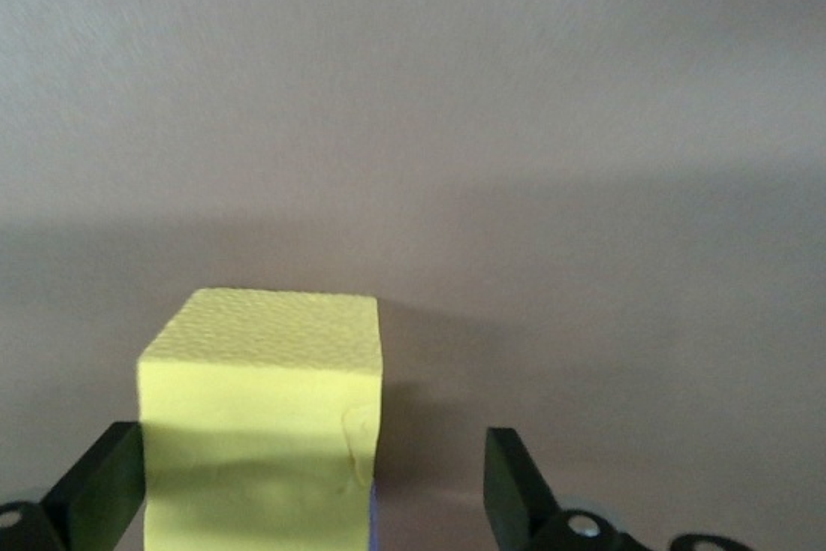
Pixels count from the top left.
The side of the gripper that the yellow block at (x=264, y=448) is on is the left.
